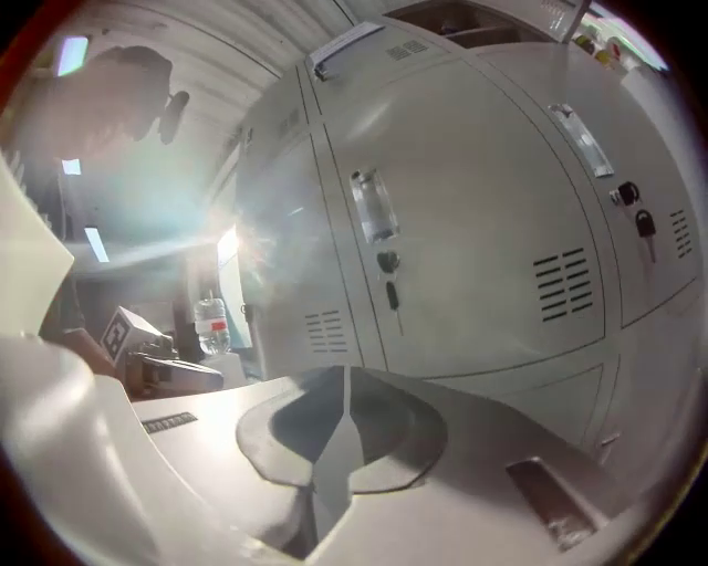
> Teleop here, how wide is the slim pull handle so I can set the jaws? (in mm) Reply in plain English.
42 millimetres
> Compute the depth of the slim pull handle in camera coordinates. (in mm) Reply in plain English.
Depth: 188 millimetres.
